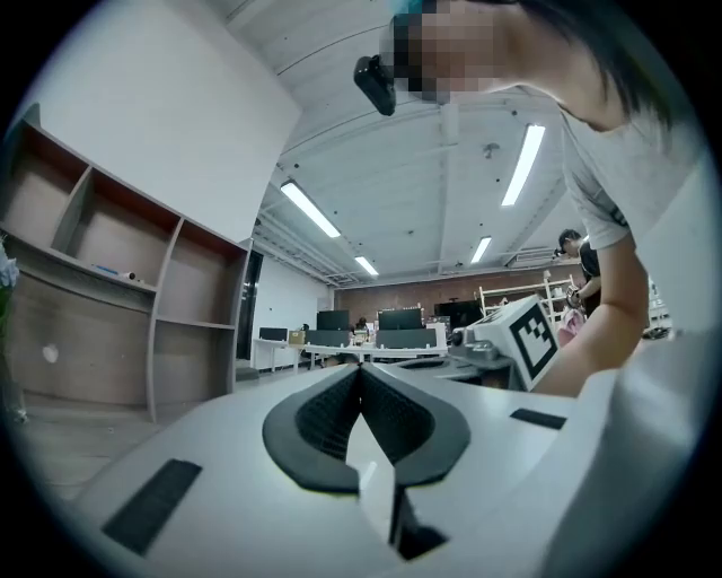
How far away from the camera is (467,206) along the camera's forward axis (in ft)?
7.946

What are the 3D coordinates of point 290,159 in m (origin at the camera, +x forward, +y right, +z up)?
(1.684, -0.846, 1.544)

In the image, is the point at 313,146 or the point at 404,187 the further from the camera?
the point at 404,187

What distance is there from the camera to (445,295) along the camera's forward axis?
14.482 ft

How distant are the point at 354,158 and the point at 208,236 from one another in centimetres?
194.8

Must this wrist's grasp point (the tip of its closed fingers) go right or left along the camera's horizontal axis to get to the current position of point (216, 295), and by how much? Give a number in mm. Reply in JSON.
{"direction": "left", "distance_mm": 564}

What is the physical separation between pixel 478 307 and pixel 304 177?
16.128ft

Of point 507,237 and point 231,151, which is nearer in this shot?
point 231,151

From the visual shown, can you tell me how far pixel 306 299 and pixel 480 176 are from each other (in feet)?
15.873

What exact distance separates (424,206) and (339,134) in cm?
171.1

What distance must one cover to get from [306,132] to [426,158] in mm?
1415

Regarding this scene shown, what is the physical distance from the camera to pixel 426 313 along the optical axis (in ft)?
14.436

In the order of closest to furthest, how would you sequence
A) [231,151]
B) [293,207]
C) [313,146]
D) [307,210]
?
[231,151] < [313,146] < [307,210] < [293,207]

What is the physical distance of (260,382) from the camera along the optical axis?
8.096 feet

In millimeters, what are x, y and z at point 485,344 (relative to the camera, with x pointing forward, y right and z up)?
(125, 110, -51)

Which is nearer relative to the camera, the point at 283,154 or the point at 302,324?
the point at 283,154

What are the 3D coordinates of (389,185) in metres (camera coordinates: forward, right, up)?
(2.168, 0.411, 1.433)

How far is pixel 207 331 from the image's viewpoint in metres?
0.485

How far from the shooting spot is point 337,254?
4176 millimetres

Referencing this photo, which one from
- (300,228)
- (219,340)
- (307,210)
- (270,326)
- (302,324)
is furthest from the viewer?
(302,324)

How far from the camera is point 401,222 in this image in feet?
9.882

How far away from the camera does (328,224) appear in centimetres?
235.3

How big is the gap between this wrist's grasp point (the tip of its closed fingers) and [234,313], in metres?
0.601

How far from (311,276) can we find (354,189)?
11.292ft

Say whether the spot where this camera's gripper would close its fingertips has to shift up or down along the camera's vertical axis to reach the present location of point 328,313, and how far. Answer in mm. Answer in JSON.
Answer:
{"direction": "down", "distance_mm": 390}

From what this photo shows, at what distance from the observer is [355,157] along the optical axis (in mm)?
1735

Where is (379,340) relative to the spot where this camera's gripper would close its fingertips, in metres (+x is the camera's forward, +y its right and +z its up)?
(2.215, 0.260, -0.697)
